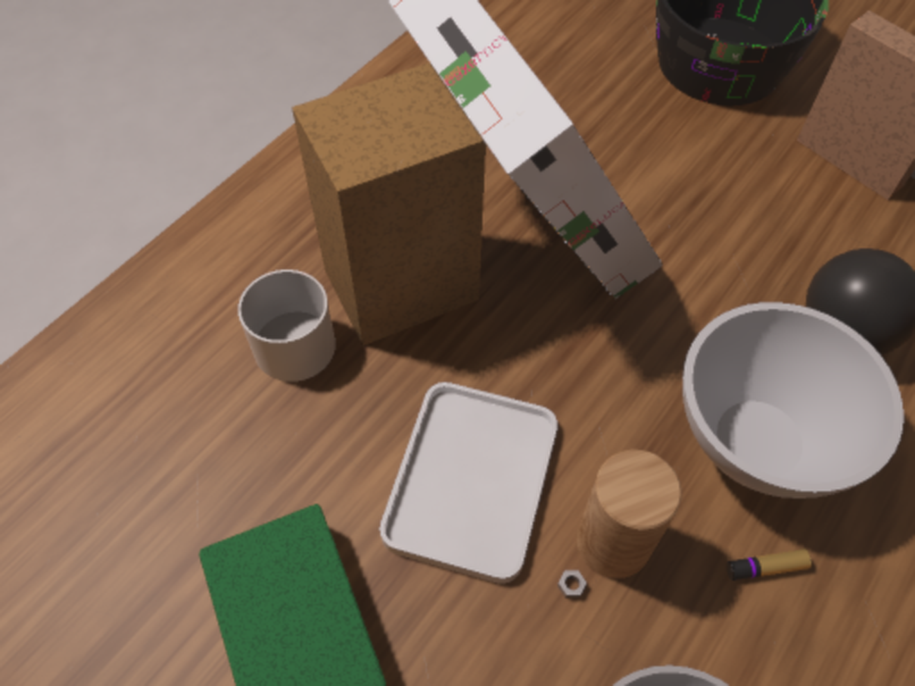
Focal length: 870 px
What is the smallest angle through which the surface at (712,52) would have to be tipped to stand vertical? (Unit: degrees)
about 6 deg
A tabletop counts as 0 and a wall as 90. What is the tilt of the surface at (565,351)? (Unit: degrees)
about 0 deg
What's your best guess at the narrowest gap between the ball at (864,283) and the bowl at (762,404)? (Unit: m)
about 0.017 metres
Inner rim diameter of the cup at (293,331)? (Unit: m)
about 0.050 metres
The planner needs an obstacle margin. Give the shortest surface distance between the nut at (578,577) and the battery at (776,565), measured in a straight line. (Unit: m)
about 0.079 metres
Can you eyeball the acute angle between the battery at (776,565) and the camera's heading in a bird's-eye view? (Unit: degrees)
about 80 deg
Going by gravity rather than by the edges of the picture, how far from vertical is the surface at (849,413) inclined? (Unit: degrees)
about 27 deg
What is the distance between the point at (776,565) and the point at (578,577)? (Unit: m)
about 0.108 metres
